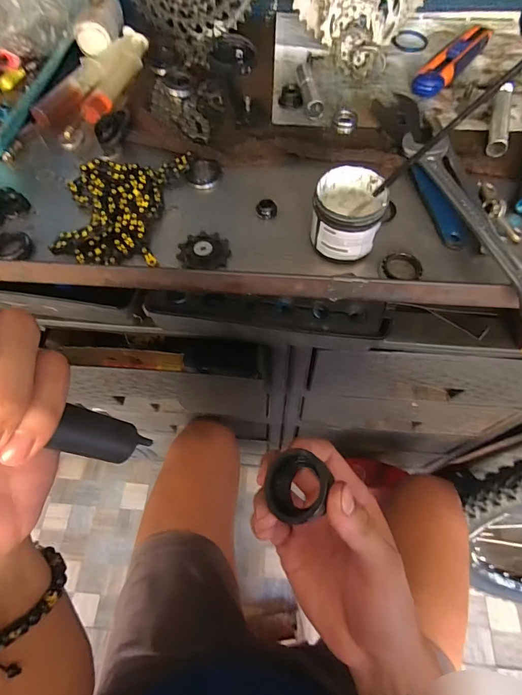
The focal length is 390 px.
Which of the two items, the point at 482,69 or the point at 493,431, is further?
the point at 493,431

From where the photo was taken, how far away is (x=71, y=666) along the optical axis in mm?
269

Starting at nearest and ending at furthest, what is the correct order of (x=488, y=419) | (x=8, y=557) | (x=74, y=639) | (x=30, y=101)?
1. (x=8, y=557)
2. (x=74, y=639)
3. (x=30, y=101)
4. (x=488, y=419)

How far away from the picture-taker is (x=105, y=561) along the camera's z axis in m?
1.00

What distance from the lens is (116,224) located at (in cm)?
32.7

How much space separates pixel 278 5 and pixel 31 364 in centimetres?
54.5

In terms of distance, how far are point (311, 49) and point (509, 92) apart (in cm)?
21.8

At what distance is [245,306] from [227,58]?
0.29m

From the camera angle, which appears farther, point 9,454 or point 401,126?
point 401,126

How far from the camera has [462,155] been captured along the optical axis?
1.201 feet

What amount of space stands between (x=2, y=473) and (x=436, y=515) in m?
0.56

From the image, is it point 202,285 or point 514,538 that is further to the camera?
point 514,538

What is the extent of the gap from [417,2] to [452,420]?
55.0 cm

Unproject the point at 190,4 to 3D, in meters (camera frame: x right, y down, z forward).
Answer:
(-0.078, -0.382, 0.430)

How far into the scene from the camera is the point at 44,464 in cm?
18.2

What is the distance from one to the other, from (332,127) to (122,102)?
23.3cm

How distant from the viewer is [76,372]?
17.44 inches

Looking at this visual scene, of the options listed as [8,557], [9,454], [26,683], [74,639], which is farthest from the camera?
[74,639]

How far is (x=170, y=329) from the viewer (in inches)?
16.40

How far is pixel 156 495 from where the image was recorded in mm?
596

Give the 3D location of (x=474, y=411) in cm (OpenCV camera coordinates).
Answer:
(32.2, 9.7, 58.3)

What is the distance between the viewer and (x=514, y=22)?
462mm

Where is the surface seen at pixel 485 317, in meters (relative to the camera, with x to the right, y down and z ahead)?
(0.243, -0.033, 0.417)
